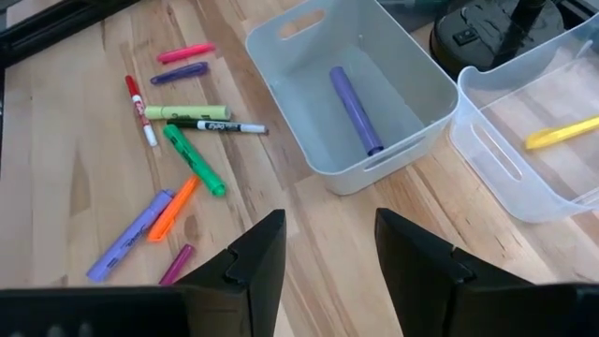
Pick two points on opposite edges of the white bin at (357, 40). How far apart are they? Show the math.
Real size ≈ 16.2 cm
Edge pixels: (287, 120), (419, 48)
Size in the image = √((419 - 287)² + (120 - 48)²) = 150 px
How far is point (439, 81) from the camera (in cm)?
26.0
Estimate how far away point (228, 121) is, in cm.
38.4
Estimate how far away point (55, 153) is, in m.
0.423
